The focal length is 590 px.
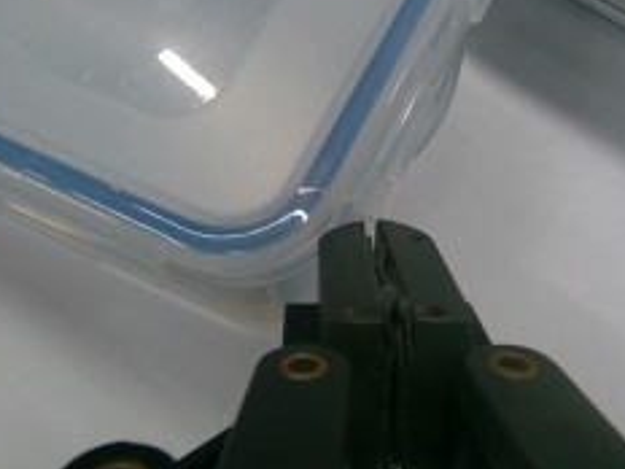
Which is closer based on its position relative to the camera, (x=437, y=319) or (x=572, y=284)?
(x=437, y=319)

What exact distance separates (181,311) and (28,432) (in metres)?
0.049

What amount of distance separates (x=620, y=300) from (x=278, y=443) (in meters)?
0.125

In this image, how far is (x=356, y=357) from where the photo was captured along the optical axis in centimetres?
7.9

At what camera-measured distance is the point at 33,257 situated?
0.172 metres

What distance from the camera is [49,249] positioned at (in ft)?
0.566

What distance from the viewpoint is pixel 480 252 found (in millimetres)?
160

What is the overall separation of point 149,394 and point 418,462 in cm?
9.5

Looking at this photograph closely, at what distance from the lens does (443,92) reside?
17.4cm

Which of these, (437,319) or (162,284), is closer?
(437,319)

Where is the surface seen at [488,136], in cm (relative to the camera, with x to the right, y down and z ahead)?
(5.3, -3.0, 17.5)

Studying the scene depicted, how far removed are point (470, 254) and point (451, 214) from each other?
13 mm

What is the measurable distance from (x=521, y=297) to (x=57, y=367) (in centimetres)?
12.5

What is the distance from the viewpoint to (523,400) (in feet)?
0.209

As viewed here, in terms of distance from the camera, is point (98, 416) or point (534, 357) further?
point (98, 416)

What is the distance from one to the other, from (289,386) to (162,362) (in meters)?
0.097

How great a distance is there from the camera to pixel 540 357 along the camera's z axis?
0.237 feet

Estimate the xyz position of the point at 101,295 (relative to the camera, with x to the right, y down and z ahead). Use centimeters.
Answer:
(-5.9, 1.7, 16.5)

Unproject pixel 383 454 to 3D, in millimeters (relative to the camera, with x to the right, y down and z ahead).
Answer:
(10, 30, 79)

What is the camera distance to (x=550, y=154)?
0.170 meters

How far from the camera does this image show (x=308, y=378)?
0.226 feet
